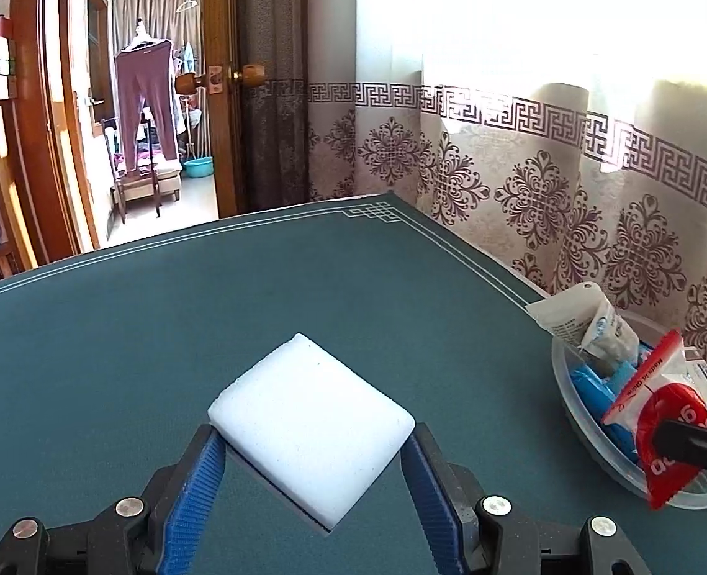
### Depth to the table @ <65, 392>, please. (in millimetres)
236 mm

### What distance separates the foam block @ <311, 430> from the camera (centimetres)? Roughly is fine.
11 cm

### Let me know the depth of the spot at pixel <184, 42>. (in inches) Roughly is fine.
138 in

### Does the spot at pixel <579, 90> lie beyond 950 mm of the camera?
no

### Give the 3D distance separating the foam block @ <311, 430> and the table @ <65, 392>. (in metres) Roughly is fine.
0.26 m

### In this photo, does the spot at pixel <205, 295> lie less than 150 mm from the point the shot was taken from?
no

